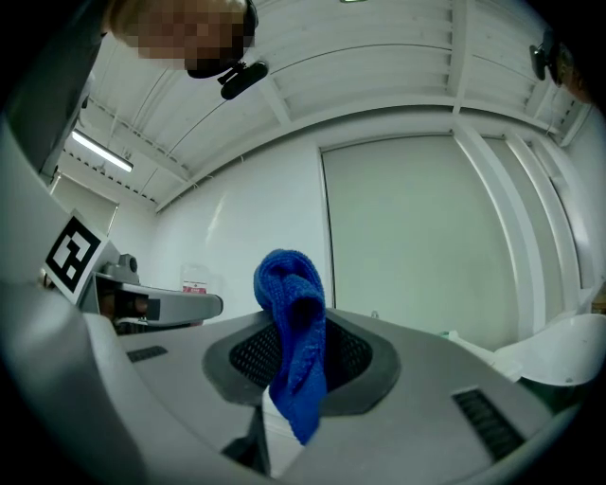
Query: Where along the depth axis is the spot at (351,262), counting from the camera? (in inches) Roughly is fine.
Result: approx. 40 inches
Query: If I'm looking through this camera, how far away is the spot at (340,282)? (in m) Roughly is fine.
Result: approx. 1.01 meters
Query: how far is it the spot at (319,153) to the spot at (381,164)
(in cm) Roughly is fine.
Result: approx. 65 centimeters
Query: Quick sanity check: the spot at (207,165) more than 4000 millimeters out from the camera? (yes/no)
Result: no
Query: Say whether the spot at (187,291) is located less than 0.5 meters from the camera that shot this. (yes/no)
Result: no
